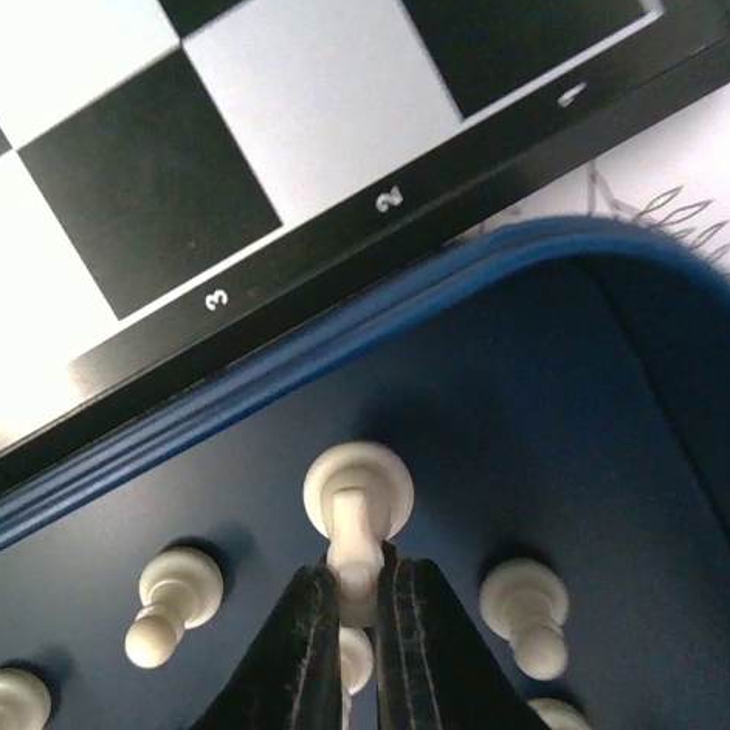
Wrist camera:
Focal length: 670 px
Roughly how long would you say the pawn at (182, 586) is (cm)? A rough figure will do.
That's around 2 cm.
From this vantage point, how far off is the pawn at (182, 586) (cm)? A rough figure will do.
It's roughly 12 cm from the lens.
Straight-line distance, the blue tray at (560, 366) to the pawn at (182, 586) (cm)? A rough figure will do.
Close to 8 cm.
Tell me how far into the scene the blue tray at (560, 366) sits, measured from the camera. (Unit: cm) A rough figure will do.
It's 12 cm away.
